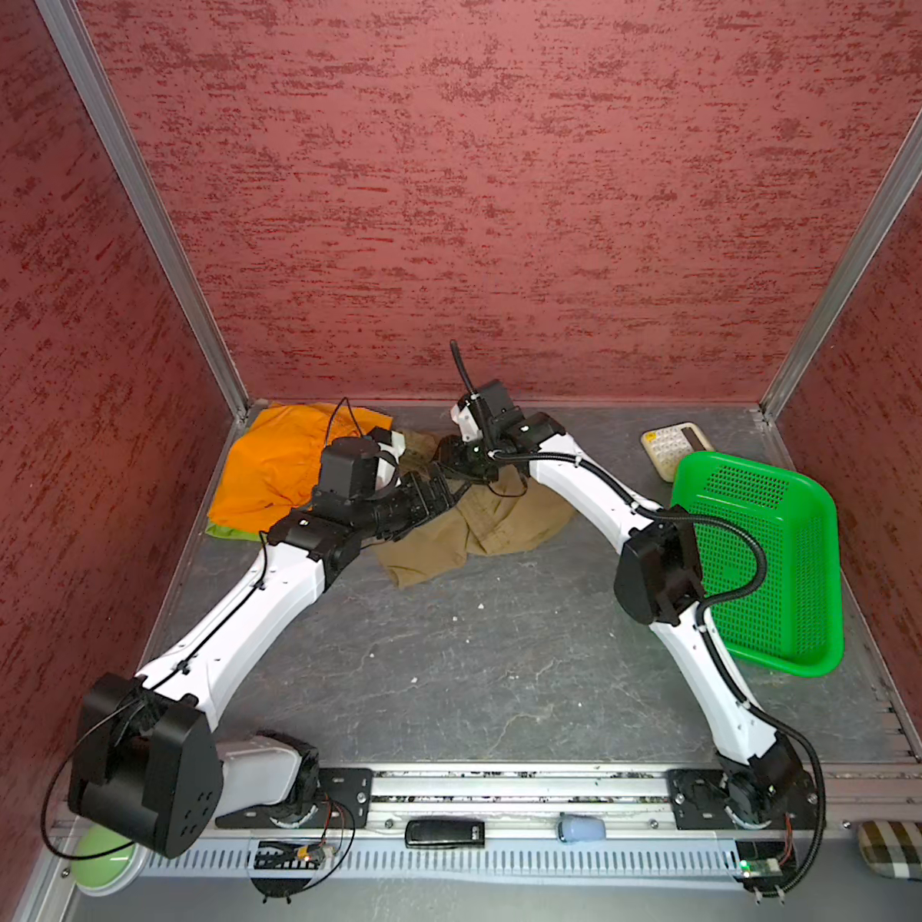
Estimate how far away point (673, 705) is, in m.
0.84
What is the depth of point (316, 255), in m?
1.01
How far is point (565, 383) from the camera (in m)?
1.25
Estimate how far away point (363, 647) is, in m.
0.89
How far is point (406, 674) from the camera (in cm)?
86.6
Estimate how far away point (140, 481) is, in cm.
91.6
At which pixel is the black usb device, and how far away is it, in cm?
(421, 831), 69.2 cm
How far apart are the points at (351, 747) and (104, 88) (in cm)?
100.8
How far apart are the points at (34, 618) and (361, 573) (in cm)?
44.7
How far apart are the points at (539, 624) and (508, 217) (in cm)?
68.5
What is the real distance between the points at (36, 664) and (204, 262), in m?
0.69
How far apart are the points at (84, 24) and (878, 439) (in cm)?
135.3
